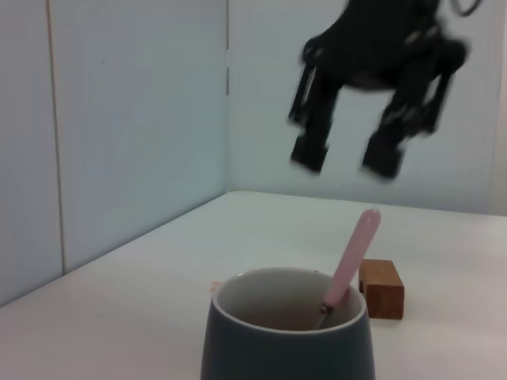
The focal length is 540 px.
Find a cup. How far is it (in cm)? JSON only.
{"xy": [287, 353], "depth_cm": 23.3}
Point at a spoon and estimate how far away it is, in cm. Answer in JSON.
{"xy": [351, 254], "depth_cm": 29.0}
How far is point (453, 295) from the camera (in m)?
0.481
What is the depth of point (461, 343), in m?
0.400
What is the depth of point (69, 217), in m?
0.534
